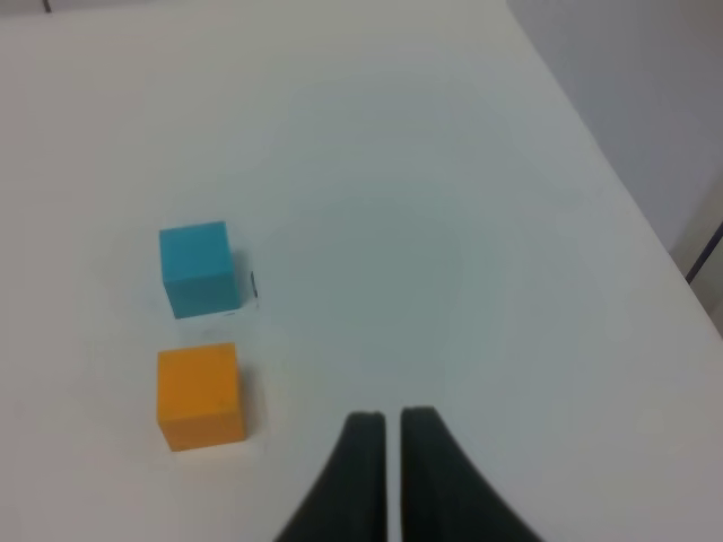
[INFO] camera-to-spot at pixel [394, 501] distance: 0.109 m.
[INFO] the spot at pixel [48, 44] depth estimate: 0.611 m.
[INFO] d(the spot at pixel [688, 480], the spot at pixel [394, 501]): 0.320 m.
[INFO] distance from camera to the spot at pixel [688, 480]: 0.371 m.
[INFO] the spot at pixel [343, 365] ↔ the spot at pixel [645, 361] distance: 0.182 m.
